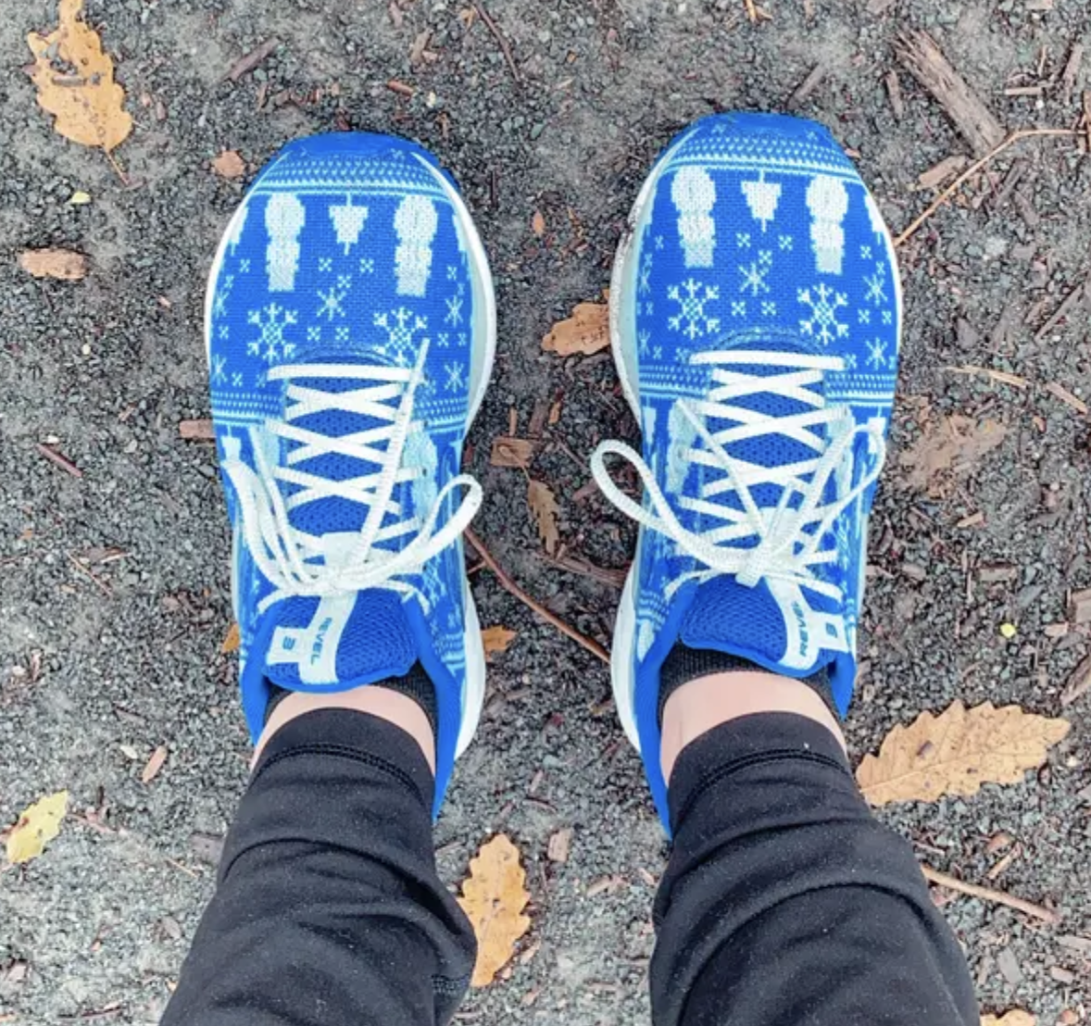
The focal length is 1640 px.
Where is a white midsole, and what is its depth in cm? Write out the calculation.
Location: (632, 394)
Opposite edges: (636, 748), (684, 133)
Apparent size = sqrt((684 - 636)^2 + (748 - 133)^2) = 617 px
Physical size ≈ 23.2 cm
Distance = focal length * physical size / apparent size = 1640 * 23.2 / 617 = 61.7 cm
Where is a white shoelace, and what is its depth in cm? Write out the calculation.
Location: (742, 477)
Opposite edges: (668, 596), (843, 361)
Apparent size = sqrt((843 - 668)^2 + (596 - 361)^2) = 293 px
Physical size ≈ 10.6 cm
Distance = focal length * physical size / apparent size = 1640 * 10.6 / 293 = 59.3 cm
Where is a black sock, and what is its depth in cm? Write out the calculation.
Location: (721, 663)
Opposite edges: (661, 669), (827, 682)
Apparent size = sqrt((827 - 661)^2 + (682 - 669)^2) = 167 px
Physical size ≈ 5.8 cm
Distance = focal length * physical size / apparent size = 1640 * 5.8 / 167 = 57.0 cm
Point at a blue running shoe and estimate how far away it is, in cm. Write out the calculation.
Location: (751, 407)
Opposite edges: (663, 817), (772, 118)
Apparent size = sqrt((772 - 663)^2 + (817 - 118)^2) = 707 px
Physical size ≈ 26.1 cm
Distance = focal length * physical size / apparent size = 1640 * 26.1 / 707 = 60.5 cm
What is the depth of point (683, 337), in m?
0.613
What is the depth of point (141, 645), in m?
0.642
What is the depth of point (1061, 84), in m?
0.616
